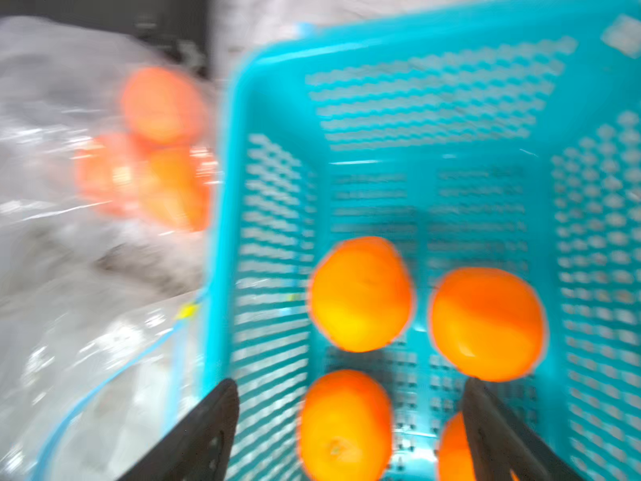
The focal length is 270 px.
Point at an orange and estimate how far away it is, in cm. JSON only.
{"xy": [344, 428], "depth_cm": 18.5}
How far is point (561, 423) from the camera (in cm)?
19.7
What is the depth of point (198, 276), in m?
0.292
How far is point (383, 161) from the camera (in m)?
0.262
